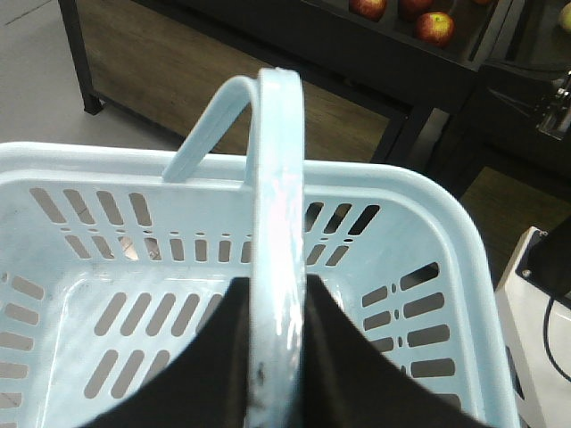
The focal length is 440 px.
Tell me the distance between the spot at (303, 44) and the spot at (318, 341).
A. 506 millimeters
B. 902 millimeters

B

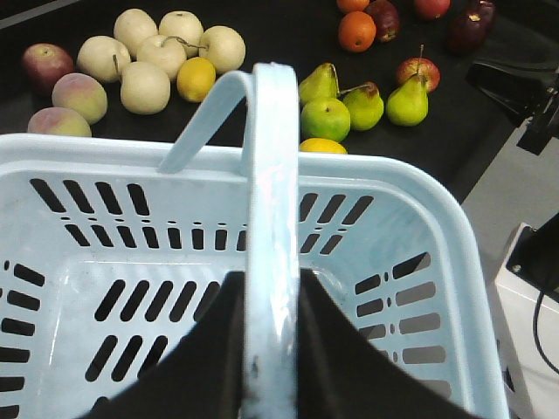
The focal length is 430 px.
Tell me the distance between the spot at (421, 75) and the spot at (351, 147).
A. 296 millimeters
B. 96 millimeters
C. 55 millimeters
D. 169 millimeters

D

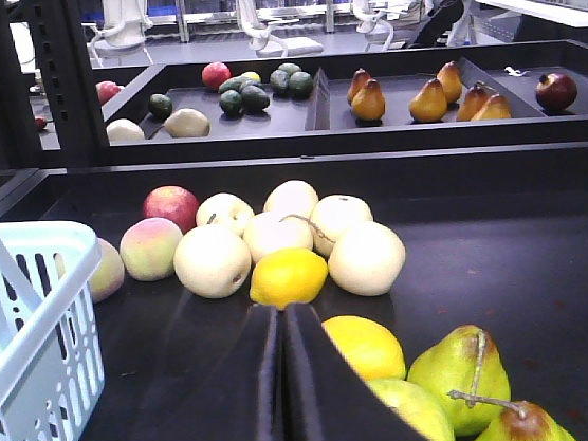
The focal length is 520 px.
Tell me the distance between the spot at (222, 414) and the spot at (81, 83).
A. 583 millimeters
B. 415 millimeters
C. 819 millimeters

C

